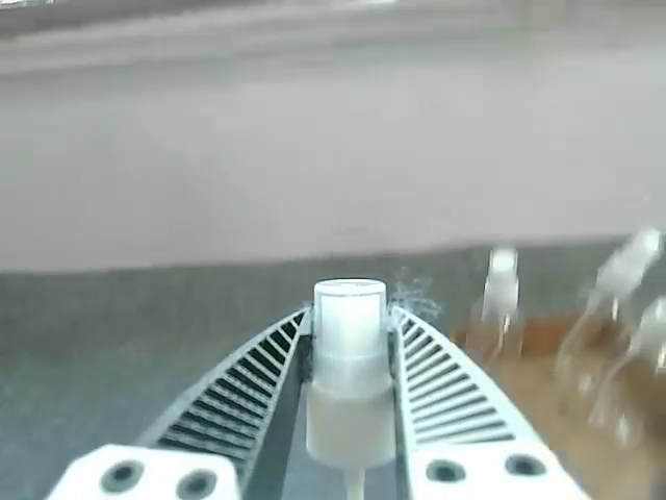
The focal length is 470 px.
### Distance between the surface at (370, 413) and the surface at (485, 276) please
Use meters.
Roughly 0.414 m

### How much is the distance from the surface at (603, 157) to the surface at (87, 351) (meters)?
Roughly 0.557 m

### From the camera, how far is the surface at (603, 157) (meters)?
Roughly 0.477 m

### Is the surface at (313, 39) more in the foreground than the surface at (485, 276)? Answer yes or no.
Yes

### Looking at this photo, what's the depth of the surface at (338, 153) (meters)?
Roughly 0.482 m

